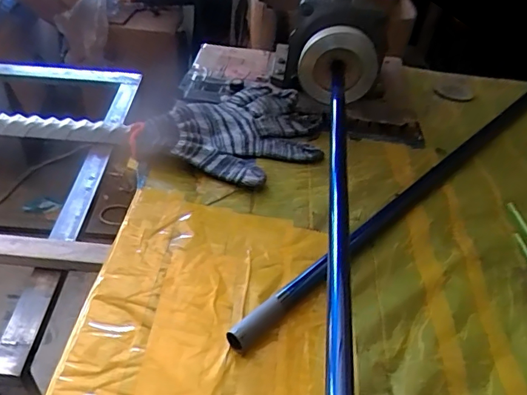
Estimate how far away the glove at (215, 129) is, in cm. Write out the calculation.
Edges: (130, 150), (297, 102)
Actual size ~ 16.8 cm
Apparent size = sqrt((297 - 130)**2 + (150 - 102)**2) = 174 px
Focal length ~ 470 px
Depth = focal length * actual size / apparent size = 470 * 16.8 / 174 = 45.4 cm
